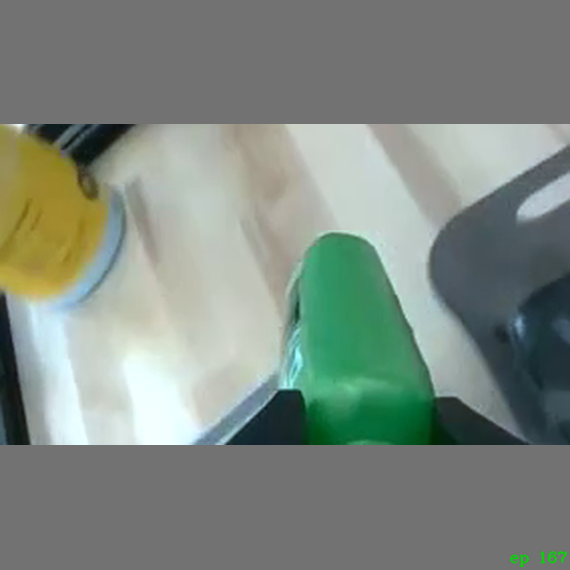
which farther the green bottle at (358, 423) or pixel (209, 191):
Pixel (209, 191).
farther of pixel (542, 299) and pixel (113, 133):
Pixel (113, 133).
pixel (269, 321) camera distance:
386 millimetres.
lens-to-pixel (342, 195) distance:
386 millimetres.
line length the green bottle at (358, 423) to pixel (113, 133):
463 millimetres.
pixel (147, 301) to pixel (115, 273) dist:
44 millimetres.
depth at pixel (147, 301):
449 millimetres.
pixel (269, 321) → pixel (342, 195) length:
86 millimetres.
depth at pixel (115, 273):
476 millimetres.
